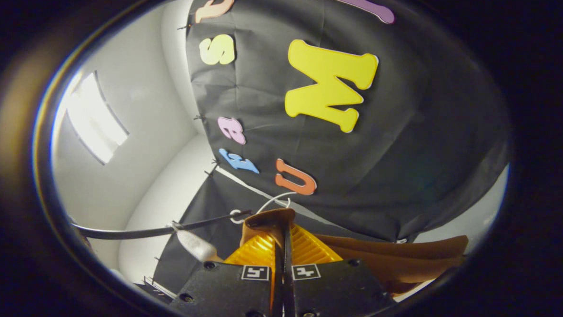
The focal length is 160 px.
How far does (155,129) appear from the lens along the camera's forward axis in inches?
62.76

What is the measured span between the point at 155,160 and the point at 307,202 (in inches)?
90.33

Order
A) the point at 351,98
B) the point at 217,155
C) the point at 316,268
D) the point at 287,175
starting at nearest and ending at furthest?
the point at 316,268 < the point at 351,98 < the point at 287,175 < the point at 217,155

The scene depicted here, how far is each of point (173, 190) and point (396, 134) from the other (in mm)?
2533

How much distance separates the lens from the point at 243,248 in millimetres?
93

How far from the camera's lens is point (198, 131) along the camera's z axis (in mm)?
2325

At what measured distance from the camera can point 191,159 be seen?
84.22 inches

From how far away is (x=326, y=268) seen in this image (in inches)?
2.42

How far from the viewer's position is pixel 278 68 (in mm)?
484

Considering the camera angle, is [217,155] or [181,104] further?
[181,104]

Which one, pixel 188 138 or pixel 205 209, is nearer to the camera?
pixel 205 209

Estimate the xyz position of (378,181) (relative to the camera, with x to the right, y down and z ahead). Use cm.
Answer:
(44.0, 11.7, 58.4)

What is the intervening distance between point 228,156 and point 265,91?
0.733m

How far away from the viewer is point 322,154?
0.655 m

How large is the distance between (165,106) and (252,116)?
70.80 inches

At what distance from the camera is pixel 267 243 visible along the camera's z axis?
102 mm

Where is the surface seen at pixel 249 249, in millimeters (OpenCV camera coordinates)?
(-24, 76, 93)
